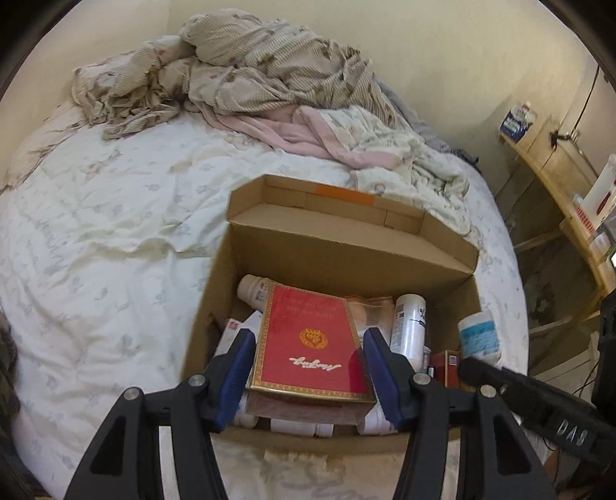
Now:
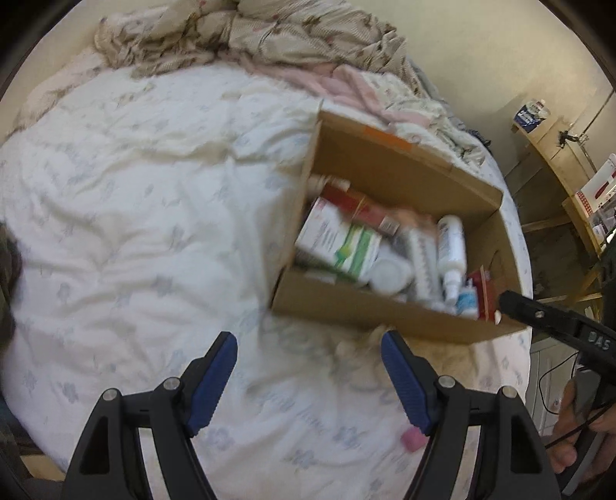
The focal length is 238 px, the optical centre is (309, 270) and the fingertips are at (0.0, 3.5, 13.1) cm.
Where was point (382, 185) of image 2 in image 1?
[321, 275]
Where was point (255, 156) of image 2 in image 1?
[193, 248]
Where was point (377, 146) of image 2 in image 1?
[299, 239]
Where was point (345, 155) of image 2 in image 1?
[268, 250]
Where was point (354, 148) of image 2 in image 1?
[274, 244]
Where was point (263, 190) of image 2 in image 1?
[196, 293]
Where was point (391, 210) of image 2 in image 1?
[335, 301]
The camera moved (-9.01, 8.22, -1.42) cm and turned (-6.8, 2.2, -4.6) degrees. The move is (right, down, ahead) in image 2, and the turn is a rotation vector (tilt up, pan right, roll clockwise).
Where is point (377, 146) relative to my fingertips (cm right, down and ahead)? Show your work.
Same point in image 1: (299, 239)
Lens distortion: too large to triangulate
Depth ≈ 23.3 cm
Right of the camera ≈ 7.5 cm
Down from the camera ≈ -13.9 cm
Offset = (right, down, depth) − fingertips = (7.5, -13.9, 23.3) − (0.0, 3.5, 13.1) = (7.5, -17.4, 10.2) cm
Between the fingers? no
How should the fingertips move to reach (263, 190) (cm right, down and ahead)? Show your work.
Same point in image 1: (196, 293)
Lens distortion: too large to triangulate
Depth ≈ 27.2 cm
Right of the camera ≈ -5.6 cm
Down from the camera ≈ -9.7 cm
Offset = (right, down, depth) − fingertips = (-5.6, -9.7, 27.2) − (0.0, 3.5, 13.1) = (-5.6, -13.2, 14.1) cm
Between the fingers? no
